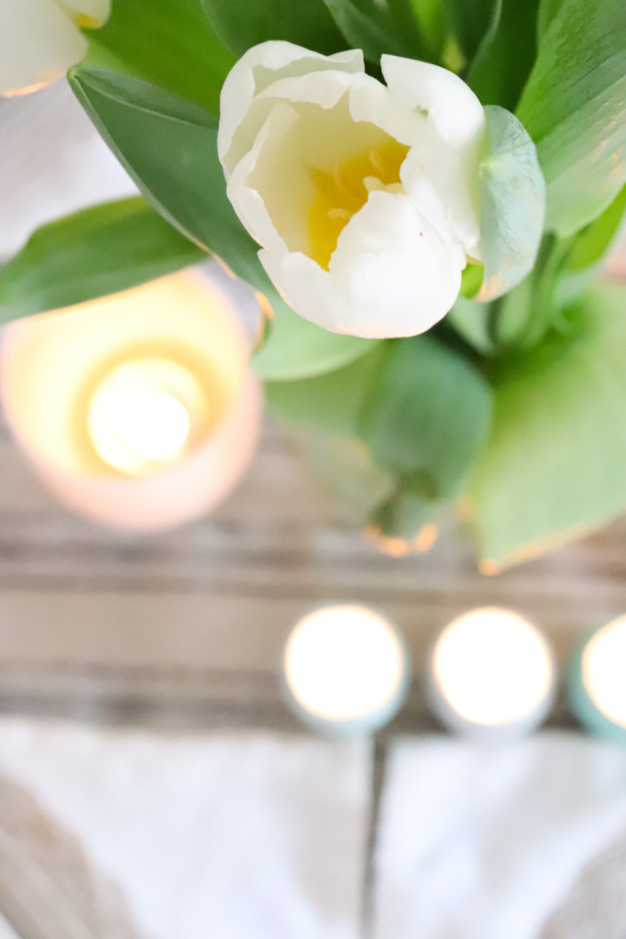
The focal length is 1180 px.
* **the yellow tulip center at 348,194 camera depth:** 22 cm.
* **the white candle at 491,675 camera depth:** 42 cm.
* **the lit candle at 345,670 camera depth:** 42 cm.
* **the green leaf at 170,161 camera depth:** 23 cm.
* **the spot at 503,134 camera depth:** 20 cm.
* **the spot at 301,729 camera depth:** 41 cm.
